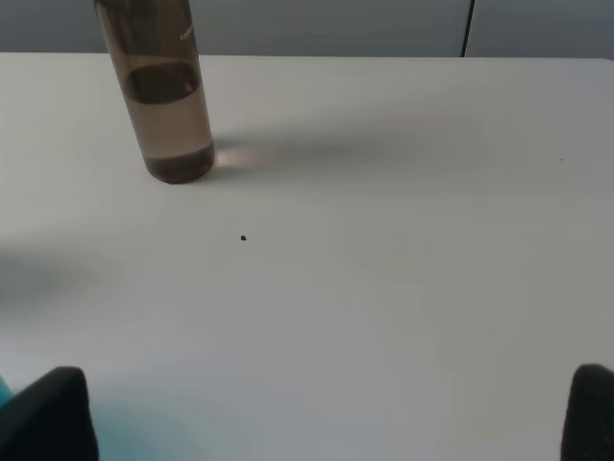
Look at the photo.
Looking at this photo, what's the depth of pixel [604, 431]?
11.1 centimeters
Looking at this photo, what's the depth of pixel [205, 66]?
60.0 centimeters
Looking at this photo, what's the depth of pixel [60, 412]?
11.1 centimeters
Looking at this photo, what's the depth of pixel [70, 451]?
11.7 centimeters
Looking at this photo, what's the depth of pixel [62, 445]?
11.1 centimeters
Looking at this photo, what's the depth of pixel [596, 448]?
11.2 centimeters
